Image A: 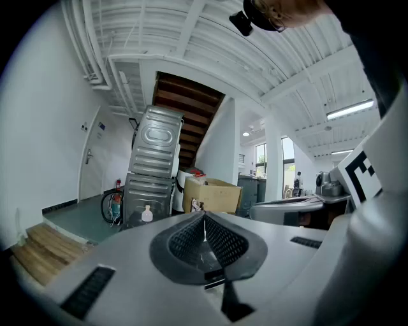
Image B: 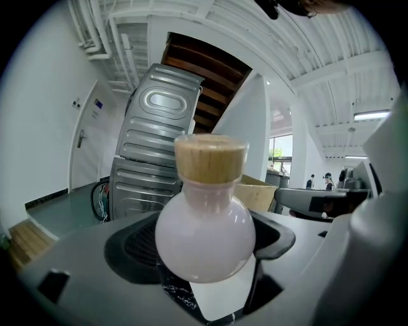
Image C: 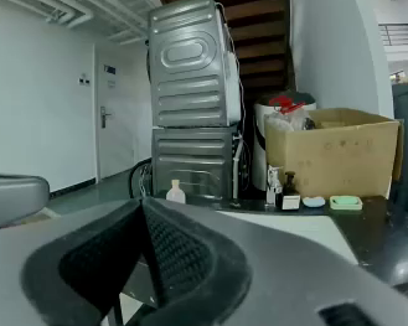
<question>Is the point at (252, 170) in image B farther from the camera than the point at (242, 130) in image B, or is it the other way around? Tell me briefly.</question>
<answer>The point at (242, 130) in image B is the farther one.</answer>
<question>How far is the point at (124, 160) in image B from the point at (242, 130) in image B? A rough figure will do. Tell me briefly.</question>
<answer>Just about 5 ft.</answer>
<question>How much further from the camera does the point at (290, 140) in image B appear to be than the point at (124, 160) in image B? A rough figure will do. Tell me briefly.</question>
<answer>13 ft more distance.</answer>
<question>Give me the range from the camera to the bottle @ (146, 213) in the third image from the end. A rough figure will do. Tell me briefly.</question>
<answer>About 2 ft from the camera.</answer>
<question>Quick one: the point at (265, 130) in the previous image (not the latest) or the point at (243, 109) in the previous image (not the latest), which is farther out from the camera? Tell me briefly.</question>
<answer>Probably the point at (243, 109) in the previous image (not the latest).</answer>
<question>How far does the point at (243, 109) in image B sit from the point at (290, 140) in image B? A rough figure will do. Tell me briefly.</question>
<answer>17 ft or so.</answer>
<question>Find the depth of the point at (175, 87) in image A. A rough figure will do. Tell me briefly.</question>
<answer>5 ft, roughly.</answer>
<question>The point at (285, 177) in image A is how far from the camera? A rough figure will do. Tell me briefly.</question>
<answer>13 ft from the camera.</answer>
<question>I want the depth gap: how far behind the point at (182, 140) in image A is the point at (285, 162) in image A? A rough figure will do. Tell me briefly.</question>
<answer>By about 5 ft.</answer>
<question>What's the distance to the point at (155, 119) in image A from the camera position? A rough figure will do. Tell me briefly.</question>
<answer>Close to 3 ft.</answer>
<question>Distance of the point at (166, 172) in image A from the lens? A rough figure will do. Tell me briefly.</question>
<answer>Depth: 3 ft.</answer>
